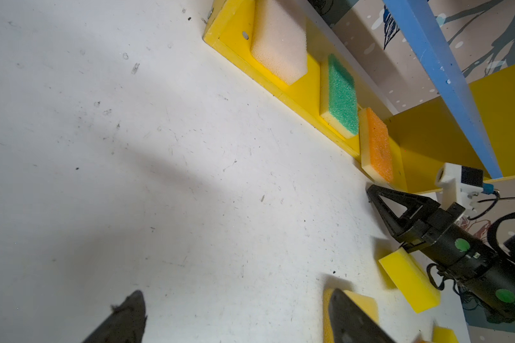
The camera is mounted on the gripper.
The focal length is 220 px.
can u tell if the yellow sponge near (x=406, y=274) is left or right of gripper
Right.
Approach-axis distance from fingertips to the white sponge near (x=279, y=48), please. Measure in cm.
21.7 centimetres.
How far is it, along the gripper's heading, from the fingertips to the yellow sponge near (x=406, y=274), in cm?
14.6 centimetres.
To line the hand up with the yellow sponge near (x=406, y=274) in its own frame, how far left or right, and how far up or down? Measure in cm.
24.0 centimetres to the right; 16.1 centimetres down.
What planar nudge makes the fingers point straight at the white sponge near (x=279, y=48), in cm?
5.2 centimetres to the right; 9.9 centimetres up.
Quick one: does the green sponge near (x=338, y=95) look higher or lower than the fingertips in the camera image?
Higher.
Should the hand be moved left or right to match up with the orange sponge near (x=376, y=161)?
Right.
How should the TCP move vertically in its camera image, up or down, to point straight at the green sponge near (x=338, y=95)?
Up.
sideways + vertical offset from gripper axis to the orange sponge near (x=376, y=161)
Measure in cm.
23.9 centimetres to the right; 5.3 centimetres down.
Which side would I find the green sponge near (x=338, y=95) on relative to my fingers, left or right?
Right.
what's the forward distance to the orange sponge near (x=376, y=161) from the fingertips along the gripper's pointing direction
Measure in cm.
26.8 centimetres.
